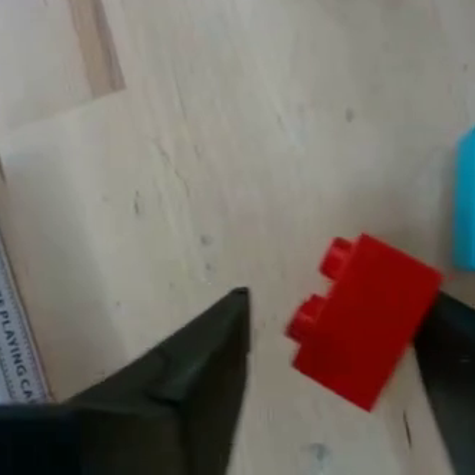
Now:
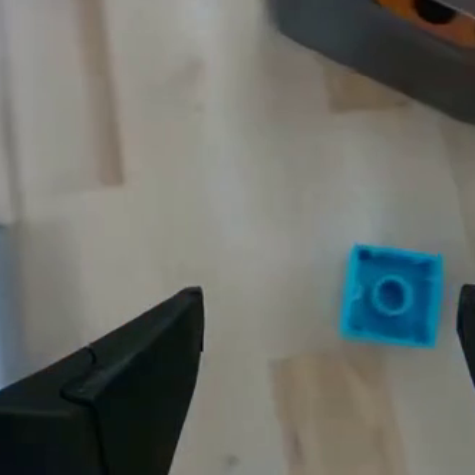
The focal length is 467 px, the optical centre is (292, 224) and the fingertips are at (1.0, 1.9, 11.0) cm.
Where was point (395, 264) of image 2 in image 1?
out of view
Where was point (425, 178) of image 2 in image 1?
out of view
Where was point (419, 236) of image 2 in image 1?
out of view
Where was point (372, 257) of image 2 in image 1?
out of view
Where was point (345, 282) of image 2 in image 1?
[459, 191]
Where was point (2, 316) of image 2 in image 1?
out of view
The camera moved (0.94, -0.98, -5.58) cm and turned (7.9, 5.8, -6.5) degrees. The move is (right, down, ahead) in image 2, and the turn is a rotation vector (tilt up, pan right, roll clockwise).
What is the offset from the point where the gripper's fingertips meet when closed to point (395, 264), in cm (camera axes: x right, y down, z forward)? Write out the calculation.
Same point in image 1: out of view, so can't triangulate
Depth by eye ≈ 16.3 cm
Right of the camera = (x − centre x) × depth ÷ focal length = (395 − 292) × 16.3 ÷ 467 = 3.6 cm
Down from the camera = (y − centre y) × depth ÷ focal length = (264 − 224) × 16.3 ÷ 467 = 1.4 cm
Offset = (right, down, depth) − fingertips = (3.6, 1.4, 16.3) − (1.0, 1.9, 11.0) = (2.6, -0.5, 5.3) cm
Is that point where the fingertips would close? no
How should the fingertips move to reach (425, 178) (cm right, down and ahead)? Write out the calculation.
Same point in image 1: out of view, so can't triangulate
Depth by eye ≈ 18.9 cm
Right of the camera = (x − centre x) × depth ÷ focal length = (425 − 292) × 18.9 ÷ 467 = 5.4 cm
Down from the camera = (y − centre y) × depth ÷ focal length = (178 − 224) × 18.9 ÷ 467 = -1.9 cm
Offset = (right, down, depth) − fingertips = (5.4, -1.9, 18.9) − (1.0, 1.9, 11.0) = (4.4, -3.8, 7.9) cm
Is that point where the fingertips would close? no
